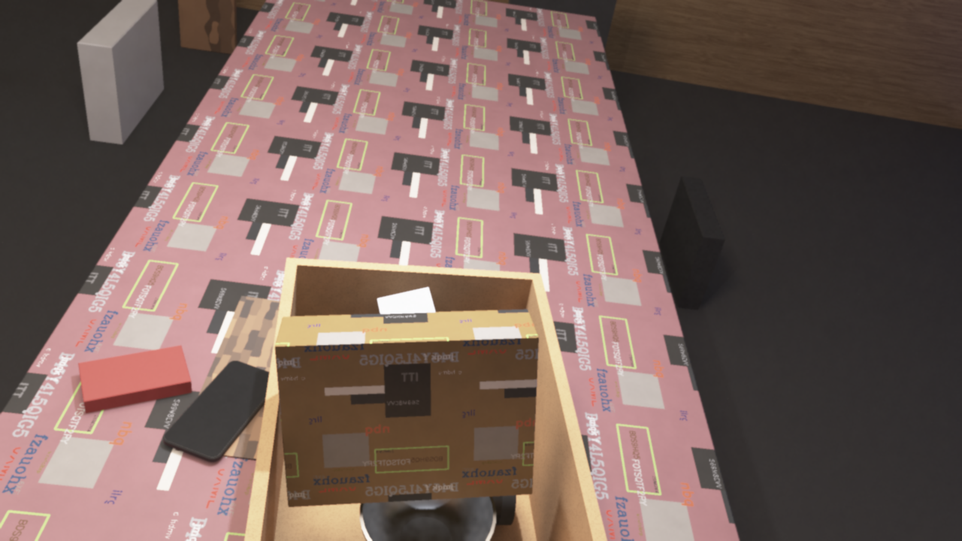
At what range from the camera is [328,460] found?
781mm

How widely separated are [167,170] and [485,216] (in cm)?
53.2

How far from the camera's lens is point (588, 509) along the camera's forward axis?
0.753m

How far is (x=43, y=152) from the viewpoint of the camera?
10.116ft

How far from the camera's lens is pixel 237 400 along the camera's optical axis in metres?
1.010

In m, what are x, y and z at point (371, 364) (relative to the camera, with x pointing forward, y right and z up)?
(0.750, -0.096, -0.083)

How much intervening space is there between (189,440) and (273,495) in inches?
7.71

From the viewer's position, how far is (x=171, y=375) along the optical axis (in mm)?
1015

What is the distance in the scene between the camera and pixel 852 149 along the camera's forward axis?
4.154 metres

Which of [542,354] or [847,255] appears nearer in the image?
[542,354]

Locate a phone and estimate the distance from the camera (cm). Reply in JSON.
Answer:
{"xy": [219, 412], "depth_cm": 99.1}

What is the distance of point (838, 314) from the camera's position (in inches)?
118.24

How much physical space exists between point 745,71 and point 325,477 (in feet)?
13.720

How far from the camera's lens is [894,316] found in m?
3.044

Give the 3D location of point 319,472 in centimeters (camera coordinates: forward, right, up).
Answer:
(78.5, -14.9, -18.6)

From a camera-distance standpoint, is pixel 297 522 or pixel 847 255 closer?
pixel 297 522

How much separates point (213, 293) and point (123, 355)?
0.573ft
